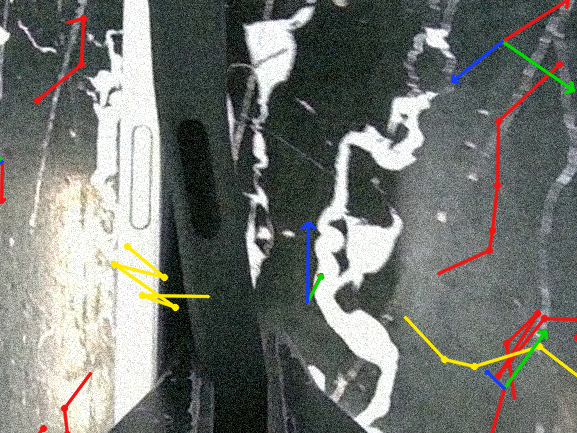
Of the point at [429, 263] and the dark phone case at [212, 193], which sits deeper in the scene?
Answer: the point at [429, 263]
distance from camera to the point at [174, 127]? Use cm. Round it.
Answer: 10 cm
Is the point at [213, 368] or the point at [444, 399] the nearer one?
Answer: the point at [213, 368]
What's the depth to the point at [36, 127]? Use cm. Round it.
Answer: 19 cm
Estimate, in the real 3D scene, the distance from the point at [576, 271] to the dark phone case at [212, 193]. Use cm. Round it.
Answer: 13 cm
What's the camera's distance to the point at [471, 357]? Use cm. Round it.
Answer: 19 cm
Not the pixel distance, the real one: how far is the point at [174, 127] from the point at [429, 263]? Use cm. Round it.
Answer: 11 cm
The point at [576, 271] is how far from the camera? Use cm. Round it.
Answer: 19 cm
